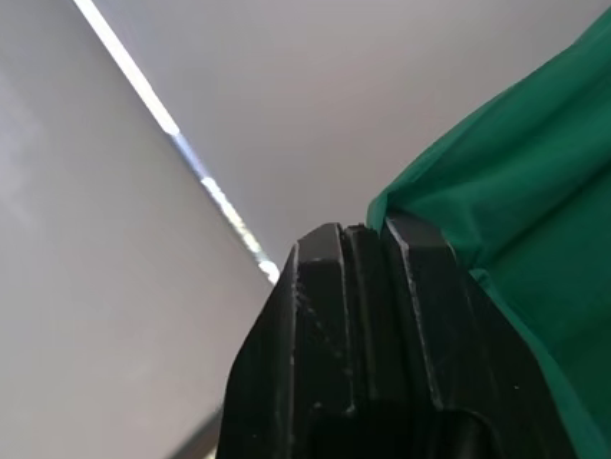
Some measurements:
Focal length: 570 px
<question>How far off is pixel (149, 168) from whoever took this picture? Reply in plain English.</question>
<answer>That's 0.82 meters.</answer>
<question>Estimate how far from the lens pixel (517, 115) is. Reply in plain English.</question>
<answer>Maybe 0.11 meters.</answer>
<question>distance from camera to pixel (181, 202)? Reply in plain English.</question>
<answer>Somewhere near 0.84 meters.</answer>
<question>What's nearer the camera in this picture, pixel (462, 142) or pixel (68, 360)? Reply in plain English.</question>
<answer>Pretty sure it's pixel (462, 142).</answer>
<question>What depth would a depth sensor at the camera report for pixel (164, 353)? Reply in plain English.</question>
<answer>The depth is 0.80 meters.</answer>
